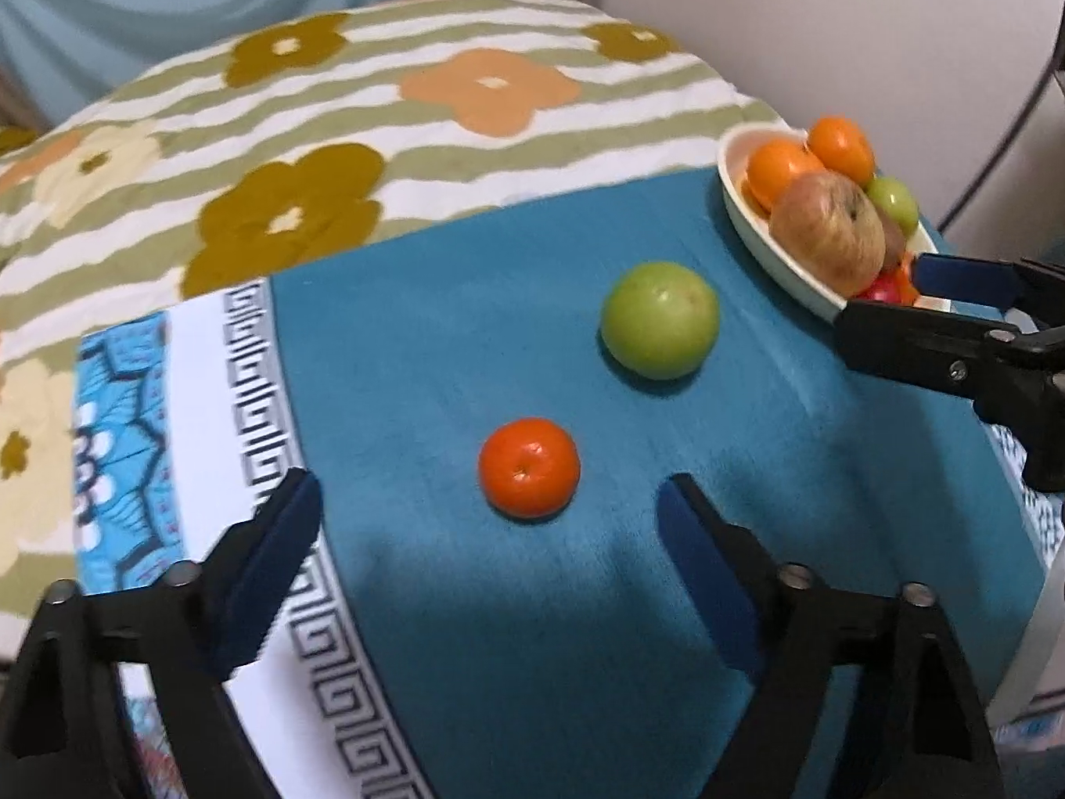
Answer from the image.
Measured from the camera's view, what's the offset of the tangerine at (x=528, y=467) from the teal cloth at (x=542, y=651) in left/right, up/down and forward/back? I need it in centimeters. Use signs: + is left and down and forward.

[0.6, -7.0, 1.1]

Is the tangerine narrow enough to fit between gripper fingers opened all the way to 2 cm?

no

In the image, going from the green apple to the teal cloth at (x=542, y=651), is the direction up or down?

down

